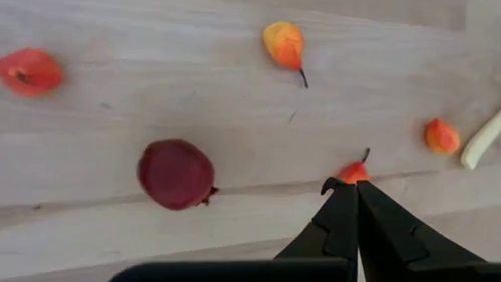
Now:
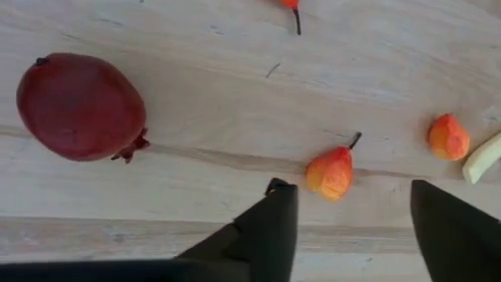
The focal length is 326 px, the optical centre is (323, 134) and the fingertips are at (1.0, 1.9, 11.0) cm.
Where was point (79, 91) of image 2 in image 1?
[174, 164]
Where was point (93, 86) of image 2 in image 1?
[180, 158]
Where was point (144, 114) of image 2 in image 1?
[213, 169]
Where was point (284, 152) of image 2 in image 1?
[312, 175]
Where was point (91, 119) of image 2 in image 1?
[184, 180]
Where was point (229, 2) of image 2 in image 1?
[253, 76]
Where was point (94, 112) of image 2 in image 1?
[184, 175]
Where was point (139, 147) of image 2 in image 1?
[212, 192]
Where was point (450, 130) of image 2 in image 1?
[441, 131]
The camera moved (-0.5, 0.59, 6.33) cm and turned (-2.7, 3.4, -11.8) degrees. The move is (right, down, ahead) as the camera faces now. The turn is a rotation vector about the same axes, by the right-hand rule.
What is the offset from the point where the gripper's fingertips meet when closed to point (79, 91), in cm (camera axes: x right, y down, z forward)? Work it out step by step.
Match in image 1: (174, 164)
Lens distortion: small
Corrected for the turn = (174, 164) rotated by (2.7, -3.4, 11.8) degrees = (149, 115)
Shift in x = 149 - 79 = 70 px
Pixels from centre = 149 - 323 = -174 px
Depth = (focal length * move right - pixels from centre * move ahead) / shift = (326 * (-0.5) - (-174) * 6.33) / 70 = (-163 - (-1101.42)) / 70 = 938.42 / 70 = 13.4 cm
Right of the camera: about -10.2 cm
Down from the camera: about -1.8 cm
Offset = (right, down, depth) - fingertips = (-10.2, -1.8, 13.4) - (1.0, 1.9, 11.0) = (-11.2, -3.7, 2.4) cm
Is that point where the fingertips would close? no
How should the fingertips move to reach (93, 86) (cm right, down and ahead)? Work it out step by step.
Match in image 1: (180, 158)
Lens distortion: small
Corrected for the turn = (180, 158) rotated by (2.7, -3.4, 11.8) degrees = (156, 111)
Shift in x = 156 - 93 = 63 px
Pixels from centre = 156 - 323 = -167 px
Depth = (focal length * move right - pixels from centre * move ahead) / shift = (326 * (-0.5) - (-167) * 6.33) / 63 = (-163 - (-1057.11)) / 63 = 894.11 / 63 = 14.2 cm
Right of the camera = (x - centre x) * depth / focal length = (93 - 323) * 14.2 / 326 = -10.0 cm
Down from the camera = (y - centre y) * depth / focal length = (86 - 134) * 14.2 / 326 = -2.1 cm
Offset = (right, down, depth) - fingertips = (-10.0, -2.1, 14.2) - (1.0, 1.9, 11.0) = (-11.0, -4.0, 3.2) cm
Is that point where the fingertips would close? no
